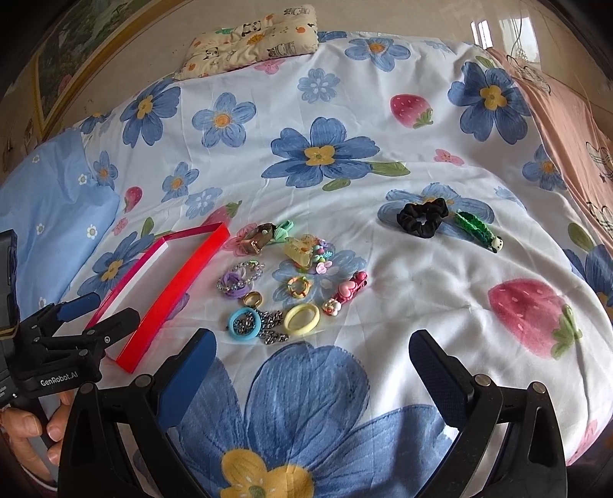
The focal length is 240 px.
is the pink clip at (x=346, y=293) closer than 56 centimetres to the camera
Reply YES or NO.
YES.
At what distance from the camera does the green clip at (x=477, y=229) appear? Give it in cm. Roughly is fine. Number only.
25
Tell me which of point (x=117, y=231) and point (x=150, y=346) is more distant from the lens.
point (x=117, y=231)
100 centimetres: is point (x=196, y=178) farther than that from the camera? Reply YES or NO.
NO.
